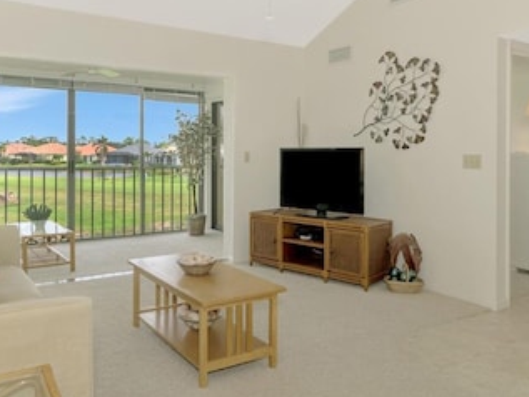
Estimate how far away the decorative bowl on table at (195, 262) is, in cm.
302.5
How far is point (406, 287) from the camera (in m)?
4.258
